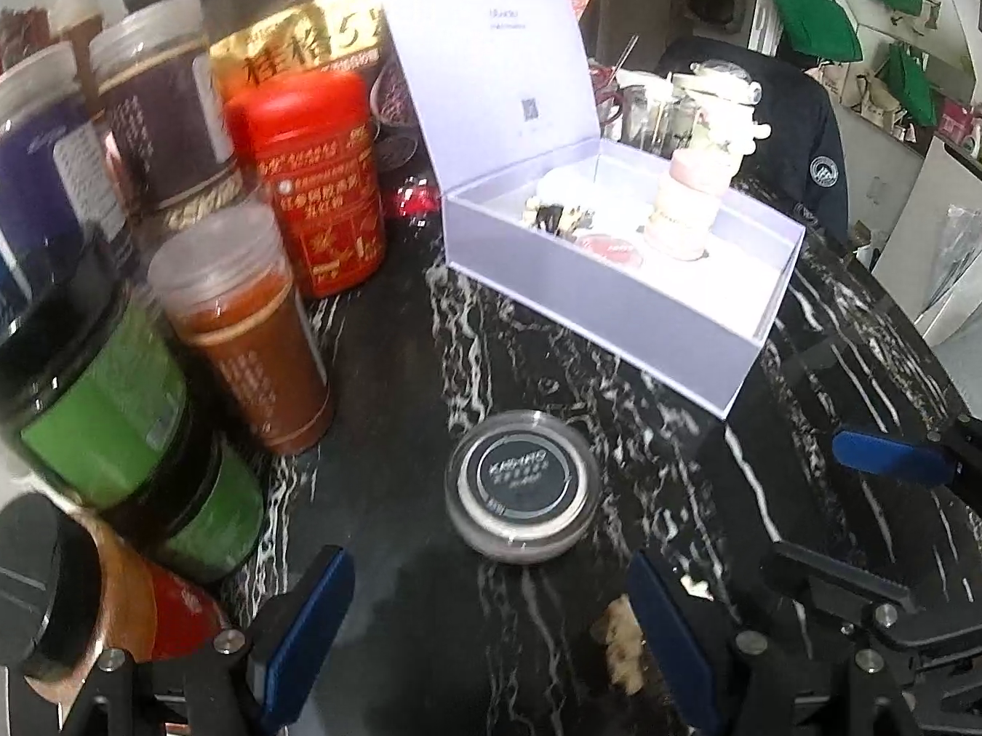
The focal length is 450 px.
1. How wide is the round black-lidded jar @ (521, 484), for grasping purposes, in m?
0.067 m
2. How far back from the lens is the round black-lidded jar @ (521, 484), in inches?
7.2 in
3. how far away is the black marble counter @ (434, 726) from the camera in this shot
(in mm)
152 mm
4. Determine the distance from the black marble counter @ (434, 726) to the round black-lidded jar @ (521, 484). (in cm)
10.9 cm
